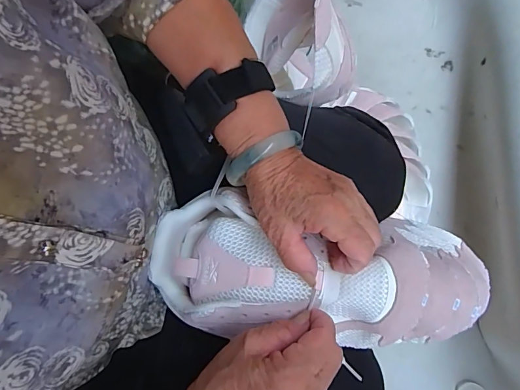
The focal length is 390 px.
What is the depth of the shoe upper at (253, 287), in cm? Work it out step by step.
Edge pixels: (152, 246), (487, 308)
Actual size: about 28.8 cm
Size in pixels = sqrt((487 - 152)^2 + (308 - 246)^2) = 341 px
Distance from the camera = focal length * actual size / size in pixels = 390 * 28.8 / 341 = 32.9 cm
